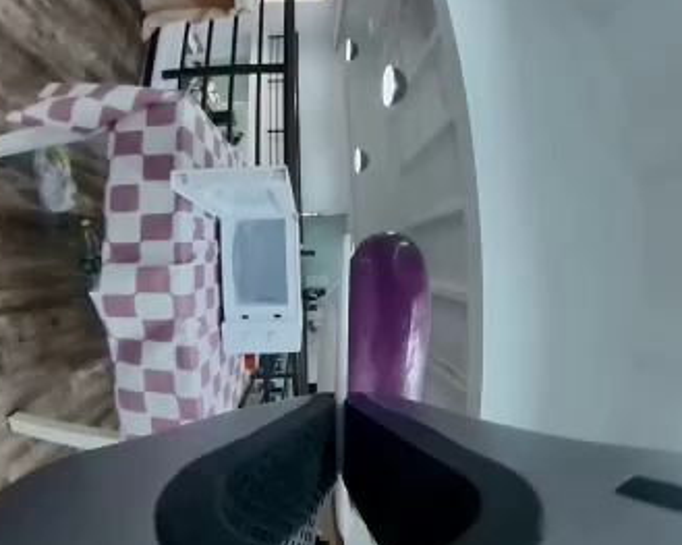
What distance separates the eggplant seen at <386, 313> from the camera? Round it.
14 cm
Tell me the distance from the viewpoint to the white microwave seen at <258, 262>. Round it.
98 cm
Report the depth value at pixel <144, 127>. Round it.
64 cm
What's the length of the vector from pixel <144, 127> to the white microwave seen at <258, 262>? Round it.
52 cm
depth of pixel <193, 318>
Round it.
74 cm
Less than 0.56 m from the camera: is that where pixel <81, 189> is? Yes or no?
no
